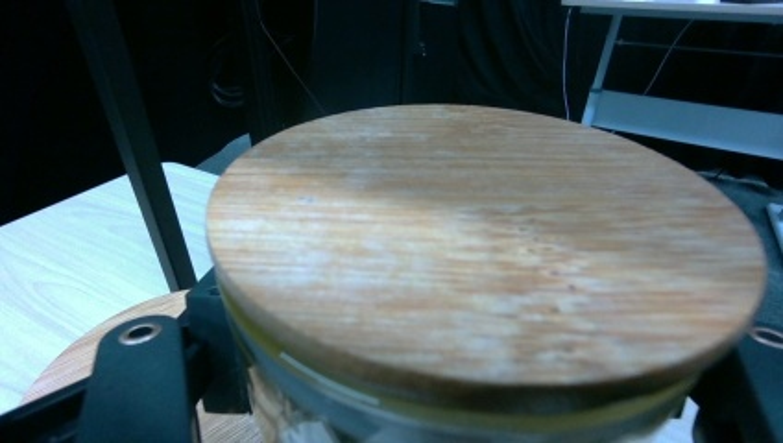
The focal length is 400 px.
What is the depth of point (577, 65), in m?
1.64
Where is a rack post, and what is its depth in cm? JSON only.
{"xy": [128, 139], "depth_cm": 15.0}
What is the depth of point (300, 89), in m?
1.53
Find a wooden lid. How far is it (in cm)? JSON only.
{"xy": [479, 250], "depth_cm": 6.4}
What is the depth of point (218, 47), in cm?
139.1
